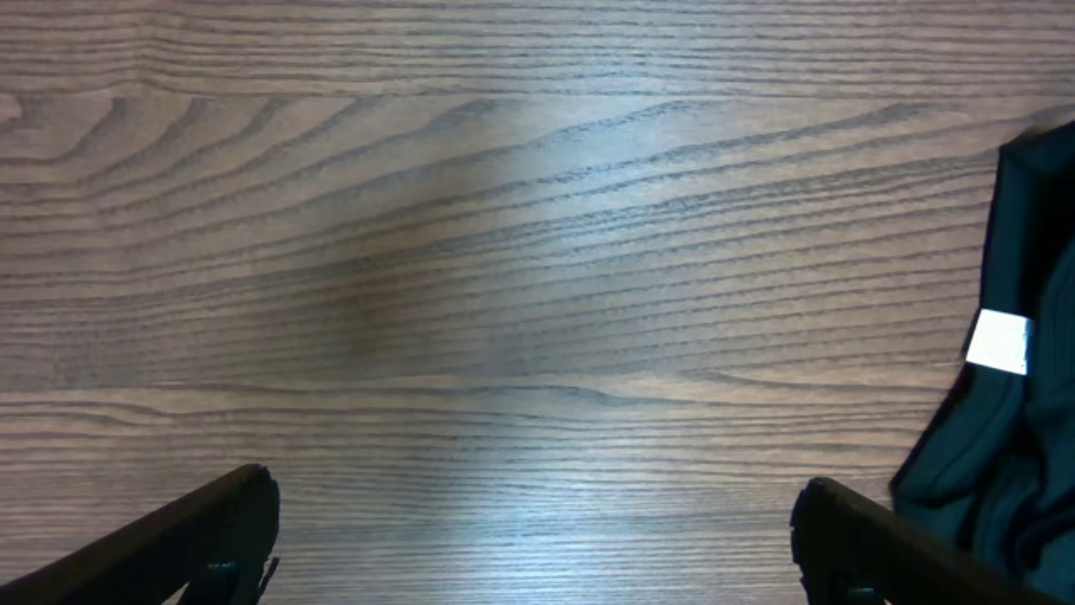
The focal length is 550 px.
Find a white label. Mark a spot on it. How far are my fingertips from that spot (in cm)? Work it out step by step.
Where the fingertips would meet: pixel (534, 497), depth ≈ 9.5 cm
White label: pixel (1001, 328), depth ≈ 25.7 cm
Ahead = object depth - fingertip depth = 25.7 - 9.5 = 16.2 cm
Right of the fingertips ≈ 22.1 cm
Down from the fingertips ≈ -2.2 cm
Straight-line distance = √(ahead² + right² + down²) = √(16.2² + 22.1² + (-2.2)²) = 27.5 cm
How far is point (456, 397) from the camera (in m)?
0.25
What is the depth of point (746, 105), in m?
0.23
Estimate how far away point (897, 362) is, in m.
0.26
